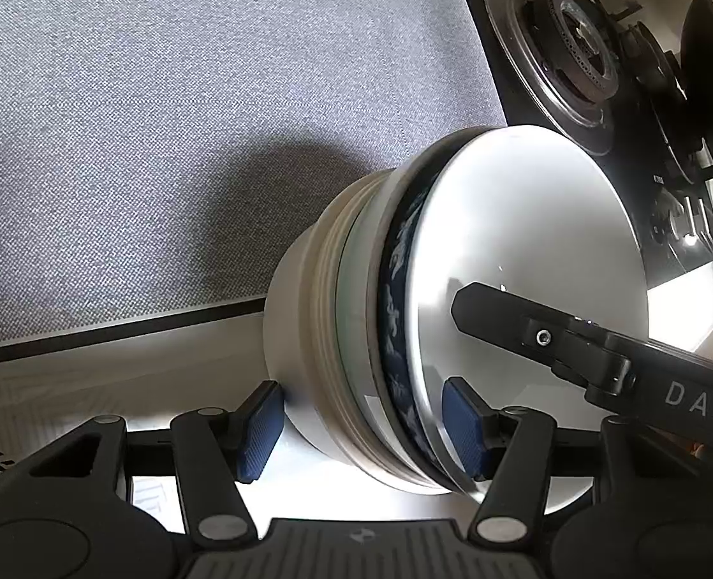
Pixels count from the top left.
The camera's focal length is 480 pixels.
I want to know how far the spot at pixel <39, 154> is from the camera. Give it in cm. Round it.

roughly 14cm

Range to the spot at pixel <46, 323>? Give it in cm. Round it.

roughly 14cm

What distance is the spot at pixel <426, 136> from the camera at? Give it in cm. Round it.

roughly 26cm

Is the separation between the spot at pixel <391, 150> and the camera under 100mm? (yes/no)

no

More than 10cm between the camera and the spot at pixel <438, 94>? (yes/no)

yes

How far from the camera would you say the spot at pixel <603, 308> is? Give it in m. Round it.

roughly 0.16m

